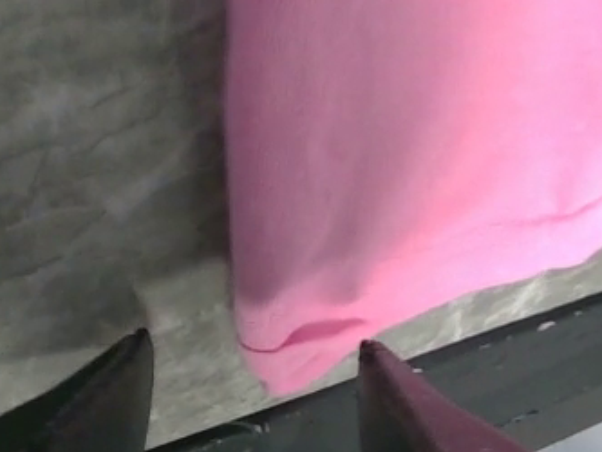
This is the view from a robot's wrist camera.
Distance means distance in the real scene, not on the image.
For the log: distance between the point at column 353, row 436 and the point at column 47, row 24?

17.6 cm

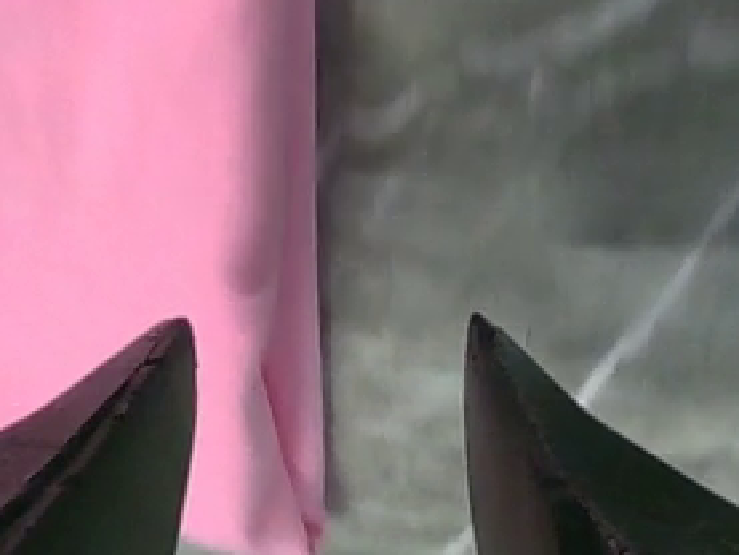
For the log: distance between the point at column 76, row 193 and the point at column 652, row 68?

9.2 cm

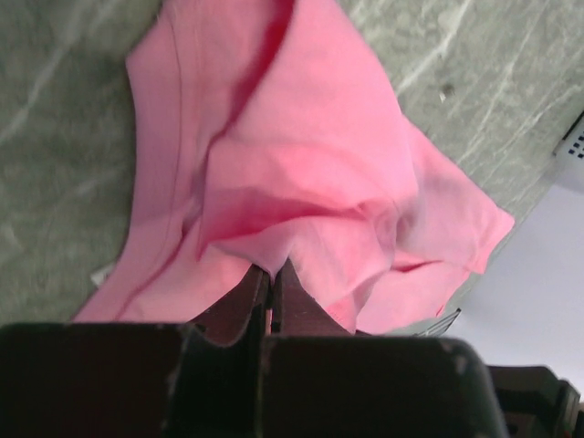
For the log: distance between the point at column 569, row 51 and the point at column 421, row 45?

25.8 cm

